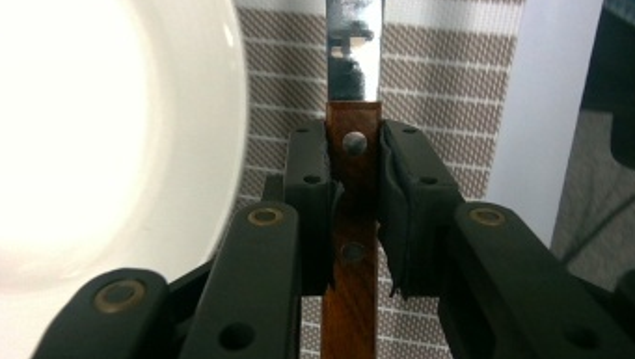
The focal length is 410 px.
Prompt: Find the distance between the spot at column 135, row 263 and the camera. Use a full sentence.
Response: The range from the camera to the spot at column 135, row 263 is 16 cm.

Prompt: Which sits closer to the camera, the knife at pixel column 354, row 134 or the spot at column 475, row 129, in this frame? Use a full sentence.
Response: From the camera's viewpoint, the closer of the knife at pixel column 354, row 134 and the spot at column 475, row 129 is the knife at pixel column 354, row 134.

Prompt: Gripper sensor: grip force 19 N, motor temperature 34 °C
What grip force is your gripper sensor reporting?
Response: 19 N

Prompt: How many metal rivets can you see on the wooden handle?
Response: Two rivets

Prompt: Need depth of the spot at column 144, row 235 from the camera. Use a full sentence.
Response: Measured from the camera, the spot at column 144, row 235 is 16 cm away.

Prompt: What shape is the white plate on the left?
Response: Round

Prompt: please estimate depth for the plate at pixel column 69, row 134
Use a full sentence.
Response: The camera is separated from the plate at pixel column 69, row 134 by 17 cm.

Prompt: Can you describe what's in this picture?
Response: A dark gripper is closed around the wooden handle of a knife above a brown and white striped mat, with a white plate to the left.

